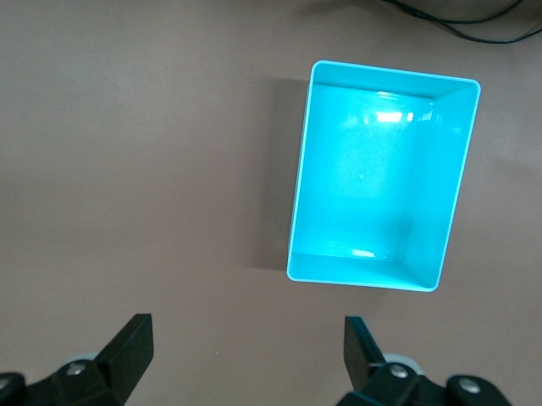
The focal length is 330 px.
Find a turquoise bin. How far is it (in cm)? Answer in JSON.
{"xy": [386, 131], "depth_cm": 56.4}
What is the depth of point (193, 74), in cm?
53.8
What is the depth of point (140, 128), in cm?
55.1
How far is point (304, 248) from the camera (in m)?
0.598
